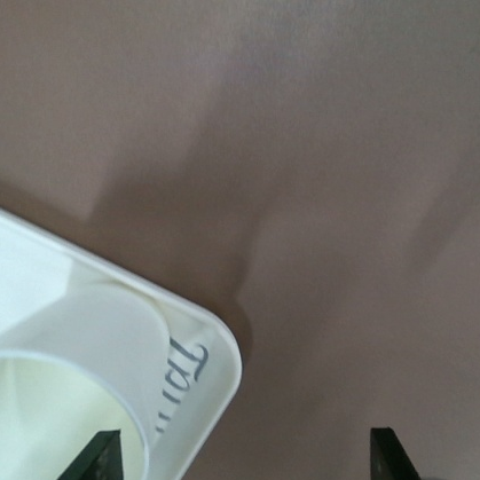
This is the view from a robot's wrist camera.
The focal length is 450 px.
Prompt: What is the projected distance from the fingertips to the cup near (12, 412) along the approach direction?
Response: ~16 millimeters

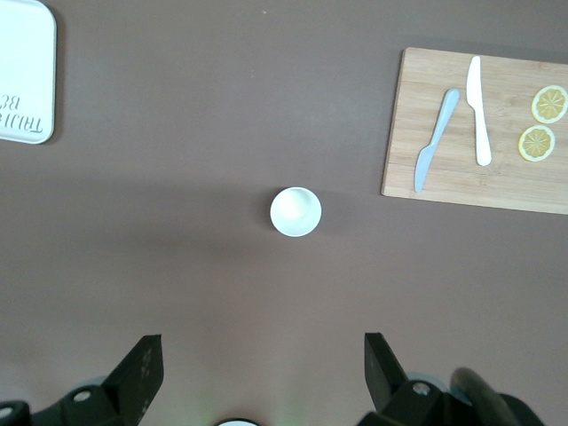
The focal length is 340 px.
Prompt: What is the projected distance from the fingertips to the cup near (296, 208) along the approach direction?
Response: ~372 millimeters

